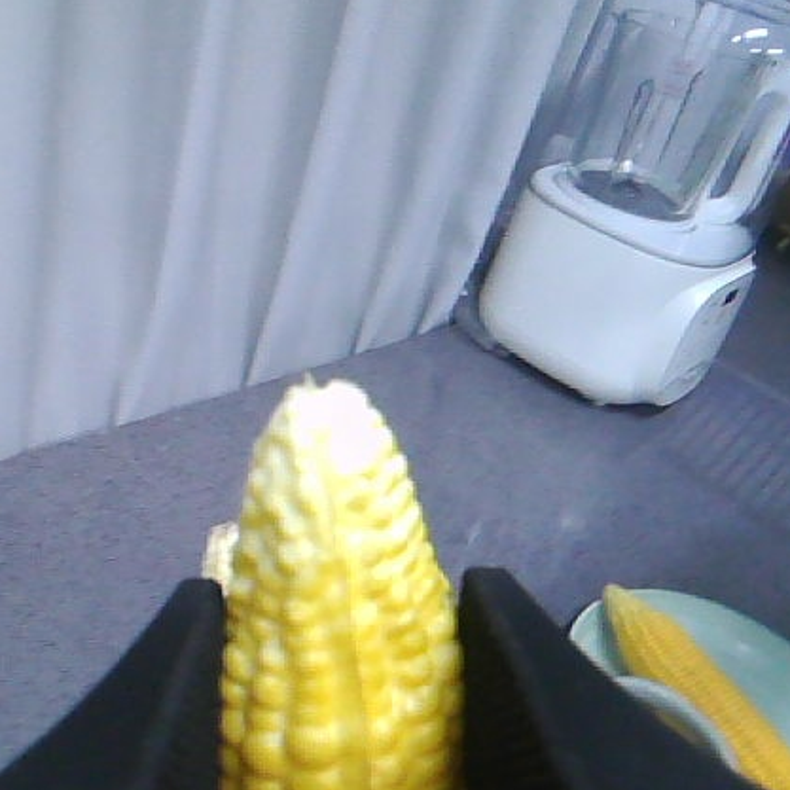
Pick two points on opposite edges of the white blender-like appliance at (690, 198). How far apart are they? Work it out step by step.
Physical span ≈ 20.1 cm
Edge pixels: (570, 147), (760, 229)
Apparent span = sqrt((760 - 570)^2 + (229 - 147)^2) = 207 px
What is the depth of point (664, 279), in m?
0.80
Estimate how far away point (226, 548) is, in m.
0.18
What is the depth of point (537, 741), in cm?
7.8
